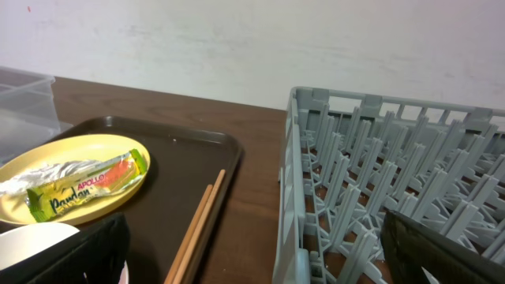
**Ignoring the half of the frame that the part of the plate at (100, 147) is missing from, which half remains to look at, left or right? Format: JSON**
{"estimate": "left"}

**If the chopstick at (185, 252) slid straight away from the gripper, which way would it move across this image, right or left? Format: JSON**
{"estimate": "left"}

